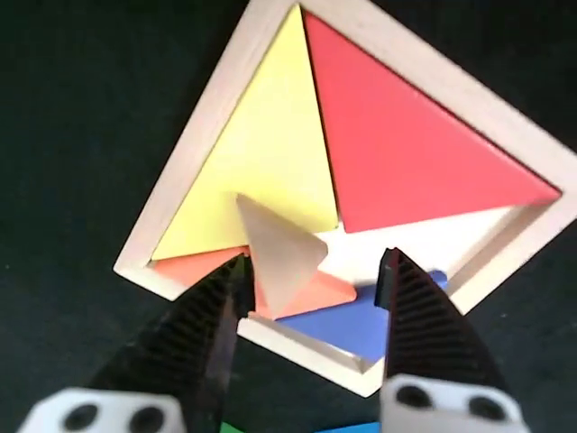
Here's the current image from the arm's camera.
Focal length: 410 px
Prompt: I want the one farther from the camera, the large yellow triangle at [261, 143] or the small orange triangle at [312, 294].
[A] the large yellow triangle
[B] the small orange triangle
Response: [B] the small orange triangle

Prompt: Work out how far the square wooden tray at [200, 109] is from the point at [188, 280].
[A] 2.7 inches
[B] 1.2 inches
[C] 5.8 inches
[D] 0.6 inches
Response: [A] 2.7 inches

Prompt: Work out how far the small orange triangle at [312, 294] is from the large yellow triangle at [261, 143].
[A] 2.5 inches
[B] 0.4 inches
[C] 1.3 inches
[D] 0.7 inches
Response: [A] 2.5 inches

